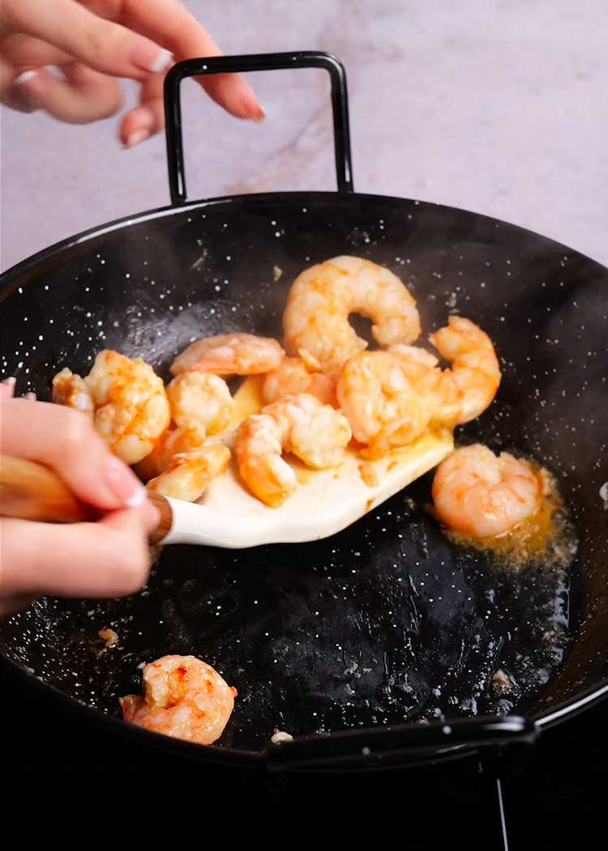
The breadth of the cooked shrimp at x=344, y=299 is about 0.053 m.
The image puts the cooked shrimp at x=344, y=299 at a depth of 0.494 m.
